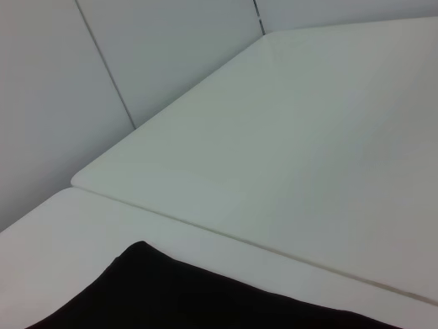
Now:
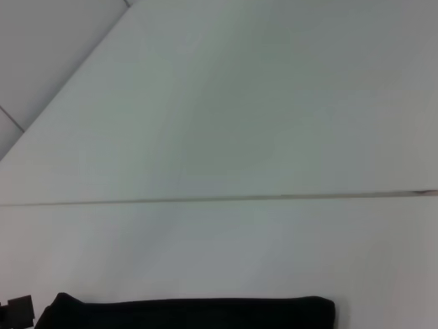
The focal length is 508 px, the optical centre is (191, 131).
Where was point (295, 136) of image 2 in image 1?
[433, 232]
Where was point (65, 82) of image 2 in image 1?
[184, 91]
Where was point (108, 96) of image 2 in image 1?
[226, 119]
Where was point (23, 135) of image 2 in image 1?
[133, 132]
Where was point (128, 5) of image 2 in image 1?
[263, 32]
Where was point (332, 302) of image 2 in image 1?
out of view
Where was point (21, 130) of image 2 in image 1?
[133, 127]
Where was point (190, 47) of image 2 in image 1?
[323, 95]
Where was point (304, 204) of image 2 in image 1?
[433, 314]
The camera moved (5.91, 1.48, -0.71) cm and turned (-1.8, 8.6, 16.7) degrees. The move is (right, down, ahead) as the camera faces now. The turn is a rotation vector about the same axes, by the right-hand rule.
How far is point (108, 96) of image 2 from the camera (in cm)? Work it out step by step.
Same point in image 1: (226, 119)
Lens distortion: small
Without the rotation = (226, 119) rotated by (1.8, -8.6, -16.7) degrees = (143, 105)
Disparity in x = 143 − 108 = 35 px
Pixels from centre = 143 − 191 = -48 px
Depth = (focal length × move right − pixels from centre × move ahead) ÷ disparity = (508 × 5.91 − (-48) × (-0.71)) ÷ 35 = (3002.28 − 34.08) ÷ 35 = 2968.2 ÷ 35 = 84.8 cm
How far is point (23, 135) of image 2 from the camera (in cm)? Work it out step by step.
Same point in image 1: (133, 132)
Lens distortion: small
Without the rotation = (133, 132) rotated by (1.8, -8.6, -16.7) degrees = (55, 144)
Disparity in x = 55 − 23 = 32 px
Pixels from centre = 55 − 191 = -136 px
Depth = (focal length × move right − pixels from centre × move ahead) ÷ disparity = (508 × 5.91 − (-136) × (-0.71)) ÷ 32 = (3002.28 − 96.56) ÷ 32 = 2905.72 ÷ 32 = 90.8 cm
